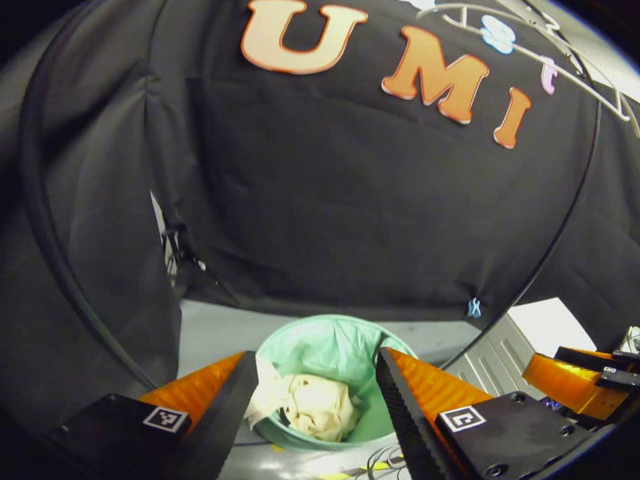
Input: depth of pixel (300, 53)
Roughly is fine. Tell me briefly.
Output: Pixel (300, 53) sits about 53 cm away.
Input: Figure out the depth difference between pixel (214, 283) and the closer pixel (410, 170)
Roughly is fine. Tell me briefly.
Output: Just about 26 cm.
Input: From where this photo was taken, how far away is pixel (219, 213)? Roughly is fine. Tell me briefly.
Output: Approximately 88 cm.
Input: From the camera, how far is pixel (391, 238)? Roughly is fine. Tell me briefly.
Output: Maybe 99 cm.
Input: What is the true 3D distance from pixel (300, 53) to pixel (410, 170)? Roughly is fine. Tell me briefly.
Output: I get 55 cm.
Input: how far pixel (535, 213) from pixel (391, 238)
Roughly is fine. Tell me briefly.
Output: roughly 75 cm
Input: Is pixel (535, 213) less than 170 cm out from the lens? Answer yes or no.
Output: Yes.
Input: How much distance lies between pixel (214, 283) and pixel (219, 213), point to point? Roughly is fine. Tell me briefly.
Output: Roughly 40 cm.
